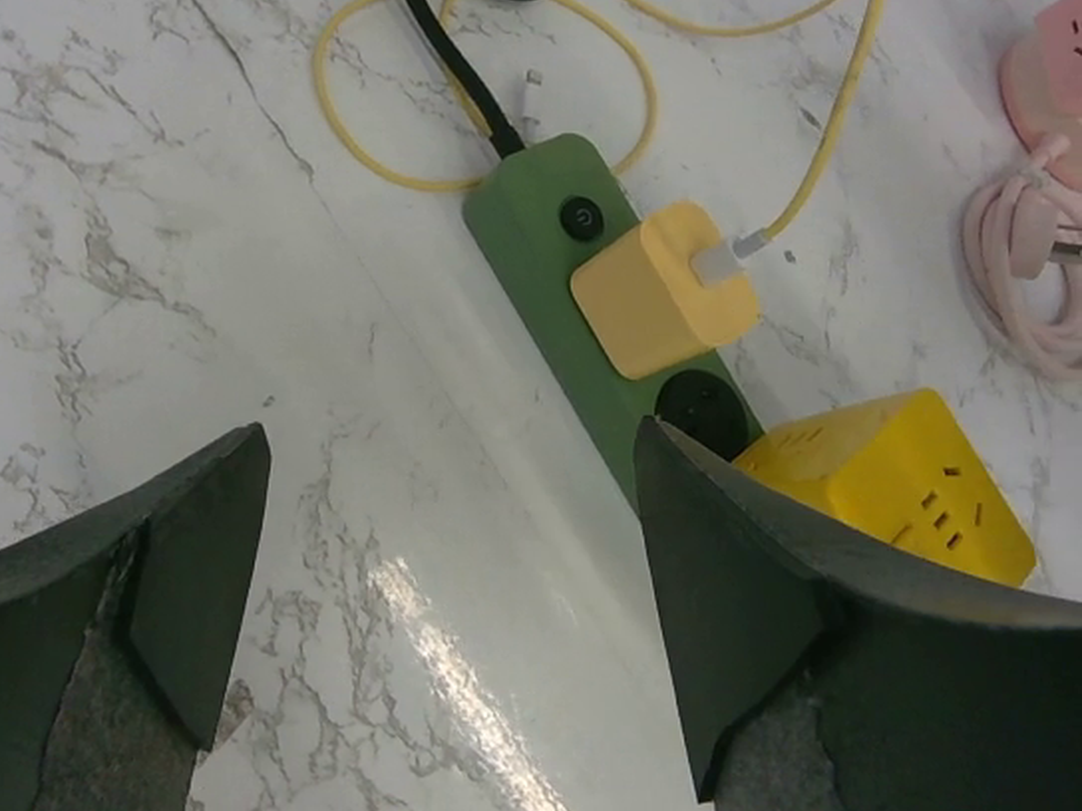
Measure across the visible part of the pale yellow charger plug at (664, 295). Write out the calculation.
Physical size ~ 4.0 cm
Endpoints: (627, 233), (700, 354)
Size in pixels = sqrt((700 - 627)**2 + (354 - 233)**2) = 141 px
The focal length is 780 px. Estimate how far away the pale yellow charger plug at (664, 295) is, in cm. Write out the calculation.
Depth = focal length * physical size / size in pixels = 780 * 4.0 / 141 = 22.1 cm
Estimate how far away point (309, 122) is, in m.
0.275
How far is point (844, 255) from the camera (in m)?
0.353
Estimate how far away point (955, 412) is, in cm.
35.0
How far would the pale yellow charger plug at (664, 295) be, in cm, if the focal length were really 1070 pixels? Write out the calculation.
Depth = focal length * physical size / size in pixels = 1070 * 4.0 / 141 = 30.4 cm
